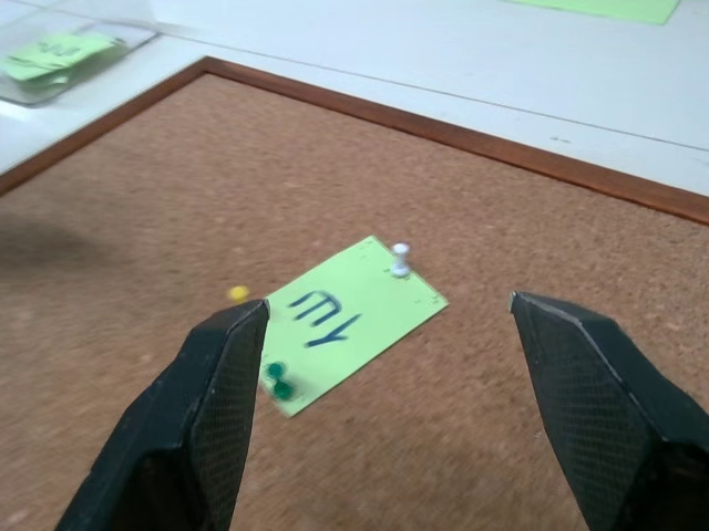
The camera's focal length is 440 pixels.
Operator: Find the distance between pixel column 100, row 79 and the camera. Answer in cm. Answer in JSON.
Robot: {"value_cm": 36.7}
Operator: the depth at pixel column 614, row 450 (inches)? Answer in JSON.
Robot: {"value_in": 2.6}
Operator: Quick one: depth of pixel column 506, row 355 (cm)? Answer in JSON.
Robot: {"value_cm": 15.8}
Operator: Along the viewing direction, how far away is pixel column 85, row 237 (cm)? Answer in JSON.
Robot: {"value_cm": 21.8}
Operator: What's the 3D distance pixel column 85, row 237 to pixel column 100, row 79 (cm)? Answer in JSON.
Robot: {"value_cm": 22.3}
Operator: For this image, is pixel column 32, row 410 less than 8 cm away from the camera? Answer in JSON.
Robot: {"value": false}
